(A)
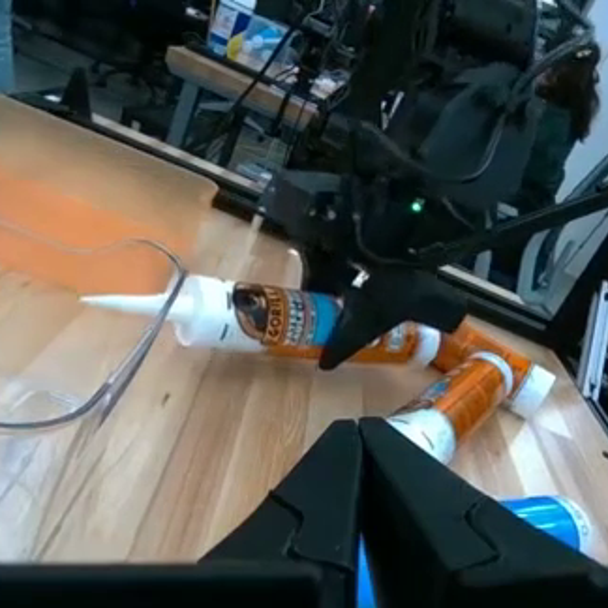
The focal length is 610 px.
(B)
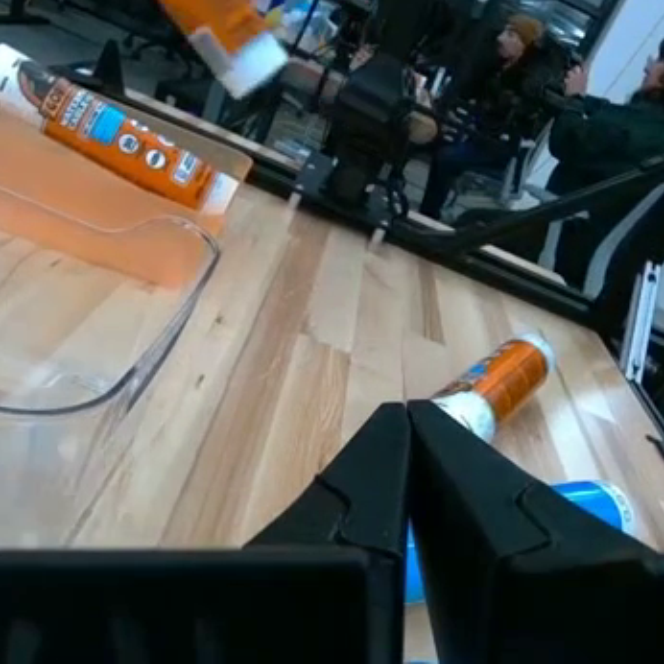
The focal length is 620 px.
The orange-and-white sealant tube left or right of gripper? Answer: left
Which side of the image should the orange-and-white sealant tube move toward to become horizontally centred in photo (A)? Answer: left
